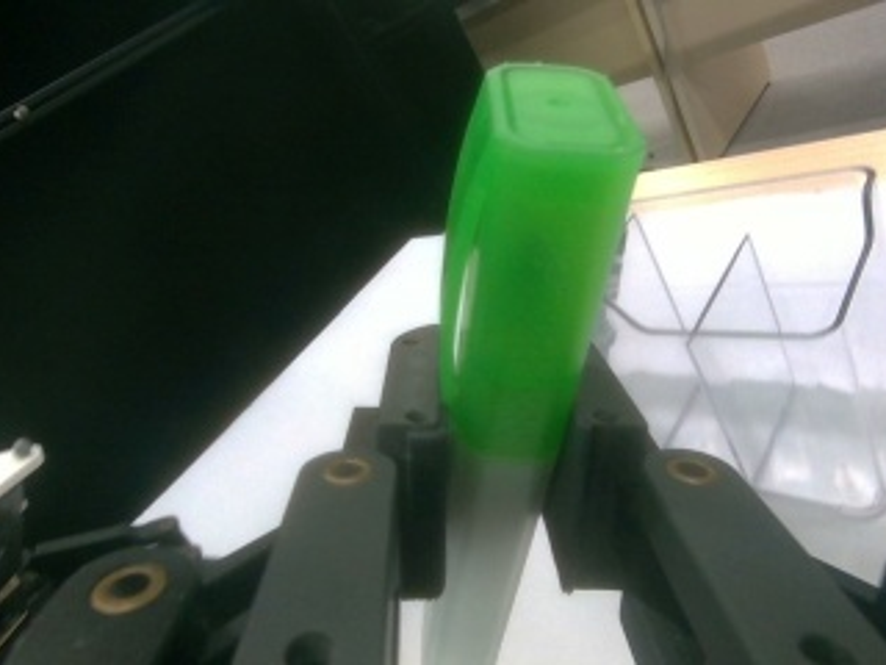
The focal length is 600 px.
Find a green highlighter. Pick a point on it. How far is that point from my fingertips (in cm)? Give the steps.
Where the fingertips would meet: at (481, 367), depth ≈ 11.2 cm
Green highlighter: at (555, 148), depth ≈ 6.0 cm
Ahead = object depth - fingertip depth = 6.0 - 11.2 = -5.2 cm
Right of the fingertips ≈ 0.3 cm
Down from the fingertips ≈ -2.5 cm
Total distance = √(ahead² + right² + down²) = √((-5.2)² + 0.3² + (-2.5)²) = 5.8 cm
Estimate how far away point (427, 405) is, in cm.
8.1
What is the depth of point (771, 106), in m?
1.92
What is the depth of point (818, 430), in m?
0.19
